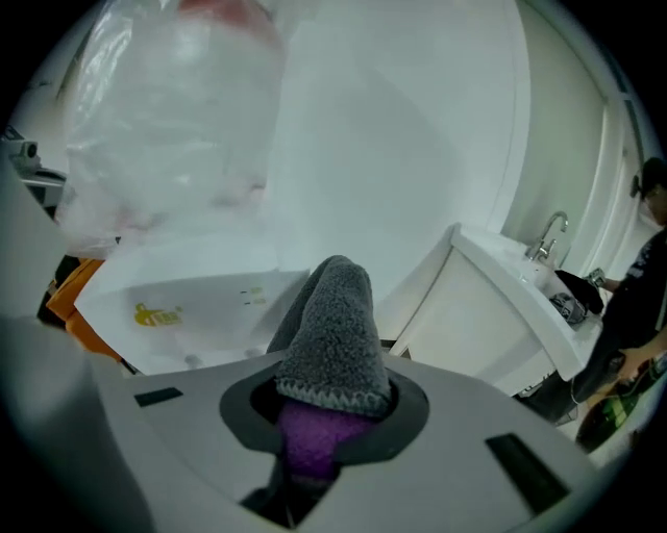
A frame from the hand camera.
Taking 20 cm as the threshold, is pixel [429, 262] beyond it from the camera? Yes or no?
yes
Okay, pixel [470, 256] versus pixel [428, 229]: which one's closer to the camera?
pixel [470, 256]
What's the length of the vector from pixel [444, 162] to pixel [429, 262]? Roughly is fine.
approximately 35 cm
